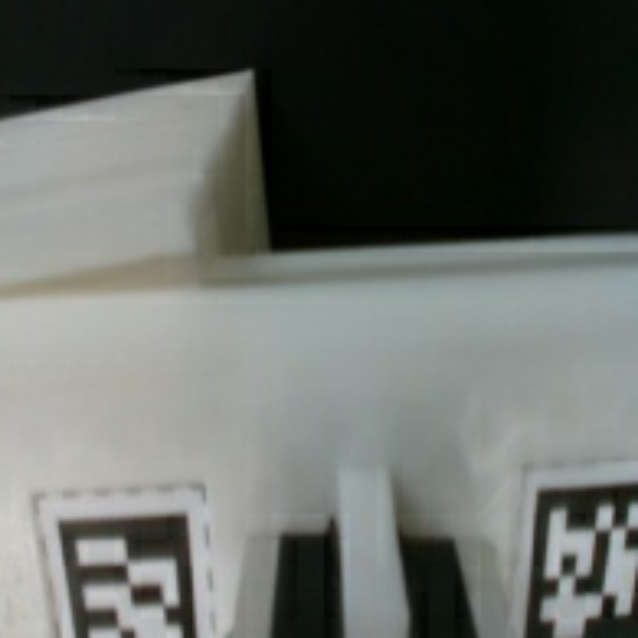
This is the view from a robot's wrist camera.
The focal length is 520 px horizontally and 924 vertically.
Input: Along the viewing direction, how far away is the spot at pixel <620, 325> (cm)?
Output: 6.6 cm from the camera.
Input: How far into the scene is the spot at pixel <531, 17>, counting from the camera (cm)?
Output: About 11.6 cm from the camera.
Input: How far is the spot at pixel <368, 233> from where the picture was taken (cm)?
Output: Close to 13.0 cm.
